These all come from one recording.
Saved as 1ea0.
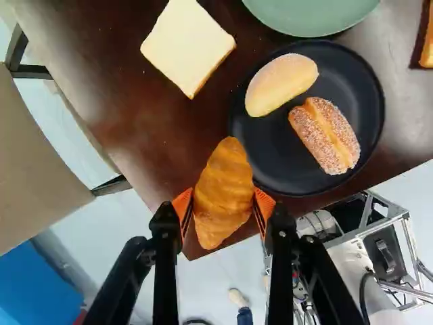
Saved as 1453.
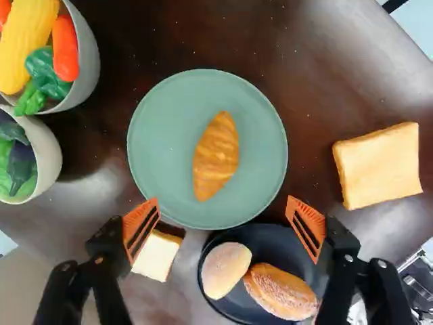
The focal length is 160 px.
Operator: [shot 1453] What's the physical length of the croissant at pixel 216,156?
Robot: 11.9 centimetres
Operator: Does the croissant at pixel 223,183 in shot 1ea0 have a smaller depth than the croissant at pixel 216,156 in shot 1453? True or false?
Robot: true
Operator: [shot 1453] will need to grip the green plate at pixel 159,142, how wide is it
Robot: 25.7 centimetres
